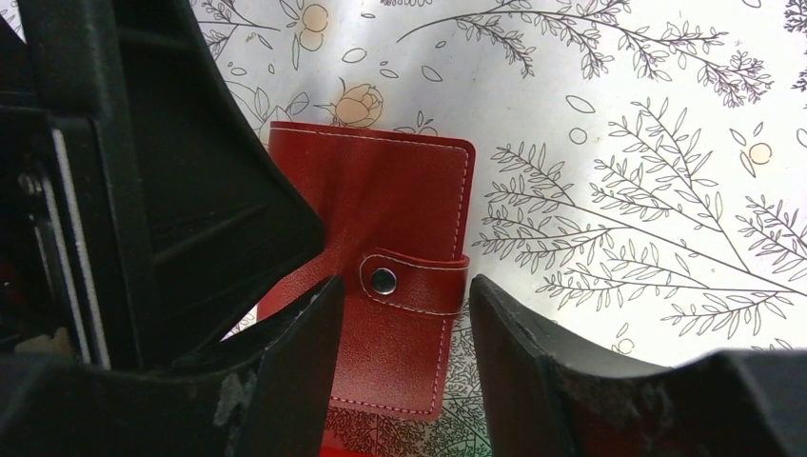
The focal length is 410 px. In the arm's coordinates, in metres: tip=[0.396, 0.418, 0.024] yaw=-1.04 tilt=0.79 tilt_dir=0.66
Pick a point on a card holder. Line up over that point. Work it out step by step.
Card holder: pixel (381, 239)
Going straight down, the gripper lands at: (405, 283)
Gap right in the image ~ -0.008 m
Gap up in the image ~ 0.016 m
Image right, in the arm's axes = (cos(yaw), sin(yaw)) = (cos(-1.04), sin(-1.04)) = (0.506, -0.862)
Image up, in the arm's axes = (-sin(yaw), cos(yaw)) = (0.862, 0.506)
Move = gap right * image right + gap up * image up = -0.008 * (0.506, -0.862) + 0.016 * (0.862, 0.506) = (0.010, 0.015) m
New position = tip + move = (0.396, 0.418) + (0.010, 0.015) = (0.406, 0.433) m
Distance to move = sqrt(0.010**2 + 0.015**2) = 0.018 m
Lined up to begin with (within 0.02 m)? 0.018 < 0.02, so yes
